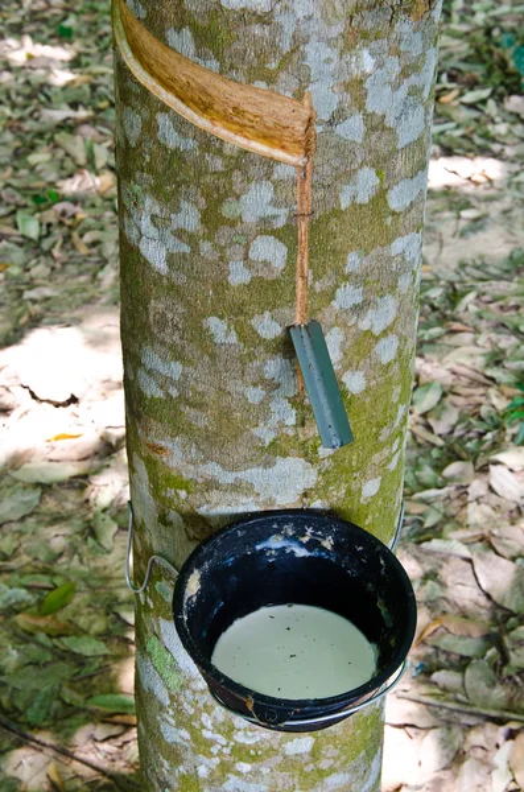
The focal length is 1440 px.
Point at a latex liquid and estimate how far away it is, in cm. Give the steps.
Pixel: (296, 652)
Endpoints: (215, 647), (375, 658)
Span in pixels = sqrt((375 - 215)**2 + (658 - 647)**2) = 160 px
Actual span ~ 9.7 cm
Distance from the camera = focal length * actual span / span in pixels = 1440 * 9.7 / 160 = 87.3 cm
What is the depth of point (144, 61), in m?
0.783
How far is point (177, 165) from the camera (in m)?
0.796
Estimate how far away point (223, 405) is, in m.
0.853
